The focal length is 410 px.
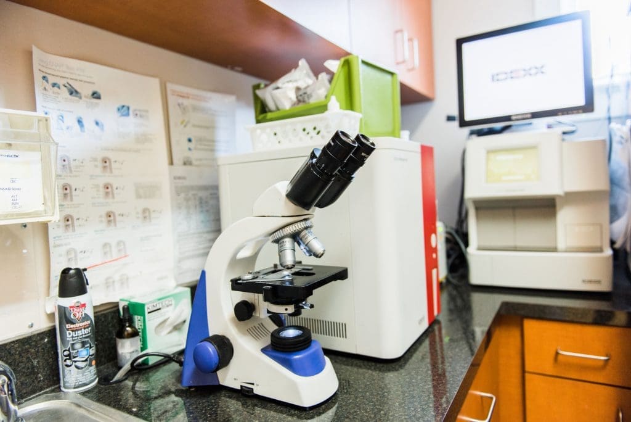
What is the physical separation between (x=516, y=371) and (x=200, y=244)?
1.02 m

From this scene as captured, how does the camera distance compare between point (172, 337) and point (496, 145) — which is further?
point (496, 145)

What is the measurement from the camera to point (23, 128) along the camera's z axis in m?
0.76

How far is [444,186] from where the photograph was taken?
1.92m

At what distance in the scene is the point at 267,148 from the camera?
99 centimetres

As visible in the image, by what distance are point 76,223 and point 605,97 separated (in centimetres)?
184

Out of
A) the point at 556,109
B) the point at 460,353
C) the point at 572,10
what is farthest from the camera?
the point at 572,10

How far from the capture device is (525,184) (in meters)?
1.31

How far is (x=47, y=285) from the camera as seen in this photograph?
852mm

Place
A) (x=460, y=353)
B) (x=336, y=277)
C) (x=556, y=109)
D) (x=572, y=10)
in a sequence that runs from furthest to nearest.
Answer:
(x=572, y=10)
(x=556, y=109)
(x=460, y=353)
(x=336, y=277)

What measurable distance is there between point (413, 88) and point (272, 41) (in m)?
0.77

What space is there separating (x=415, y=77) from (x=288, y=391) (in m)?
1.33

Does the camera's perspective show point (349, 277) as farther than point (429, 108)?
No

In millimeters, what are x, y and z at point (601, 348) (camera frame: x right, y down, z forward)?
(786, 377, 1131)

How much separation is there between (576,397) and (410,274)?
68cm

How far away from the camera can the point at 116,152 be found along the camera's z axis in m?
0.97

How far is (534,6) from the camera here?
66.4 inches

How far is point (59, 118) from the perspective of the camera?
2.85 feet

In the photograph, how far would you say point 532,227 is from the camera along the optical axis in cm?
140

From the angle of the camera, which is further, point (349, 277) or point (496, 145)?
point (496, 145)

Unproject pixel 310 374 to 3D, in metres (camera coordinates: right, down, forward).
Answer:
(-0.01, 0.29, 0.72)

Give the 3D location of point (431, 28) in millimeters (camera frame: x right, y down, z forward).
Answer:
(539, -847, 1904)

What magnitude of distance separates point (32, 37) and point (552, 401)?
1.59 meters
